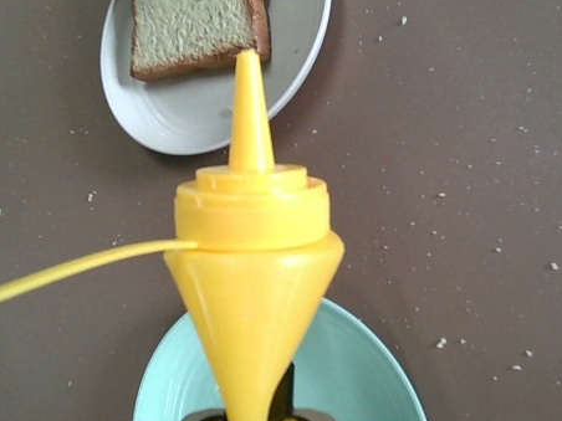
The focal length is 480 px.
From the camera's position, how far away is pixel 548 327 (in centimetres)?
23.6

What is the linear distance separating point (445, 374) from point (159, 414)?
0.616ft

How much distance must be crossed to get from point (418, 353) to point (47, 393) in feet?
1.013

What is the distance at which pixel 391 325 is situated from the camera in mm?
274

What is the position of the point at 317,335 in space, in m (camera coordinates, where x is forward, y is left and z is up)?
(0.282, -0.022, -0.074)

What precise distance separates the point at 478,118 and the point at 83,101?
0.331m

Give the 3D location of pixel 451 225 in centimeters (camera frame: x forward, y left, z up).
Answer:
(26.7, -9.6, -0.8)

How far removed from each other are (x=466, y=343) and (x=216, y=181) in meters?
0.197

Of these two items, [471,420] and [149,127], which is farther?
[149,127]

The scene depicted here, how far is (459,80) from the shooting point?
0.908 feet

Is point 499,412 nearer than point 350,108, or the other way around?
point 499,412

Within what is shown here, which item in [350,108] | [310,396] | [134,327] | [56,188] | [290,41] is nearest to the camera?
[310,396]

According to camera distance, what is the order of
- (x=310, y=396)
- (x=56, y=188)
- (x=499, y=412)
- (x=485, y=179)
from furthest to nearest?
(x=56, y=188) → (x=310, y=396) → (x=485, y=179) → (x=499, y=412)

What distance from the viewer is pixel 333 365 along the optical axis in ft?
0.910

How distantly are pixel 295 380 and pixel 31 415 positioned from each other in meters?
0.254

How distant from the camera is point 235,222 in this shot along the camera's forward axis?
109mm

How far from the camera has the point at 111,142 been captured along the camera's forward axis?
0.407m

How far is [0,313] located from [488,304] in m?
0.415

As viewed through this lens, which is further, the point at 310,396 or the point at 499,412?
the point at 310,396

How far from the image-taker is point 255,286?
0.107 m

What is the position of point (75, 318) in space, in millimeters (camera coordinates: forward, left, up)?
(397, 168, -88)

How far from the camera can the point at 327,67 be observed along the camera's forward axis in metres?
0.320

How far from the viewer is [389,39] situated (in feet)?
0.990
